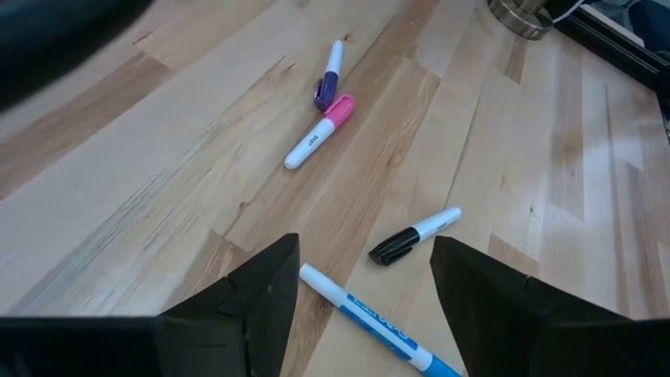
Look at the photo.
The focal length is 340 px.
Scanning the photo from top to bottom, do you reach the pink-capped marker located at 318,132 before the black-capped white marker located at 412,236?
yes
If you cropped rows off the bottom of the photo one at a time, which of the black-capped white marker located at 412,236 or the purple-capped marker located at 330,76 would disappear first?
the black-capped white marker
